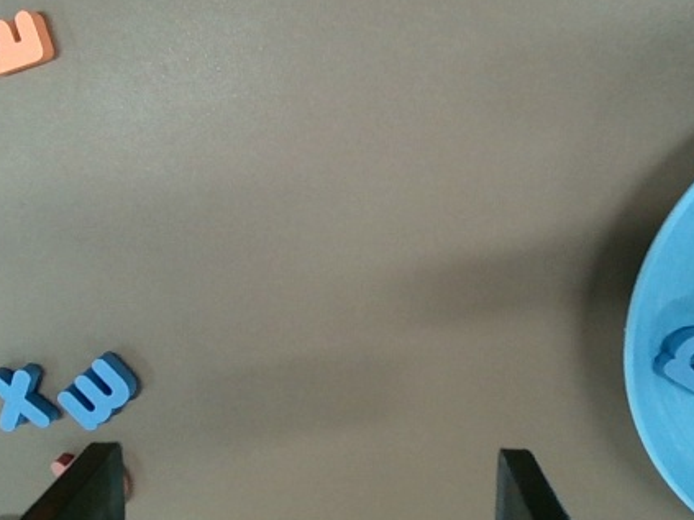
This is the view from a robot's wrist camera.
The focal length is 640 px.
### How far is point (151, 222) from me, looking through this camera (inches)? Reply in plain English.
Approximately 10.9 inches.

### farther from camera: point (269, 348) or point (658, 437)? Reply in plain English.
Point (269, 348).

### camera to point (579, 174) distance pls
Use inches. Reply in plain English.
It's about 9.6 inches away.

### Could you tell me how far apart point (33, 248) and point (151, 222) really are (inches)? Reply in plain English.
Close to 2.4 inches.

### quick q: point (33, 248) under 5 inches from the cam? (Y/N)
N.

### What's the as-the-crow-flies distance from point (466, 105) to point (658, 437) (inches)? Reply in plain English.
Approximately 5.8 inches.

